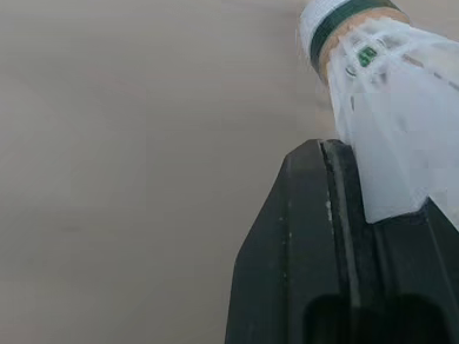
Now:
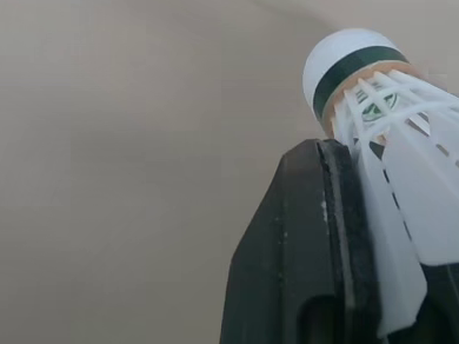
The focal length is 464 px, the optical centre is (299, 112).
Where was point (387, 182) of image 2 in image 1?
moved
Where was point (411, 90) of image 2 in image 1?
moved
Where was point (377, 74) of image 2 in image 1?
moved
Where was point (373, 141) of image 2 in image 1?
moved
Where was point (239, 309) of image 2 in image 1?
on the gripper
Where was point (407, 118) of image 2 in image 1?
moved
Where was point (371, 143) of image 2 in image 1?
moved
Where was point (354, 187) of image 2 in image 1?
on the gripper
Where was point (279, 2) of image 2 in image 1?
hidden
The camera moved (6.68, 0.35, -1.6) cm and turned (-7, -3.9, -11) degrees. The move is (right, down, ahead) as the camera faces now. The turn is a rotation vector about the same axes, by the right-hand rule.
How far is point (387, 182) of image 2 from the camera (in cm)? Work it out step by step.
Match in image 1: it moved, so can't triangulate
Depth ≈ 7.2 cm
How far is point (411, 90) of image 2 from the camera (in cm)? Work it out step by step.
Match in image 1: it moved, so can't triangulate
Depth ≈ 9.6 cm
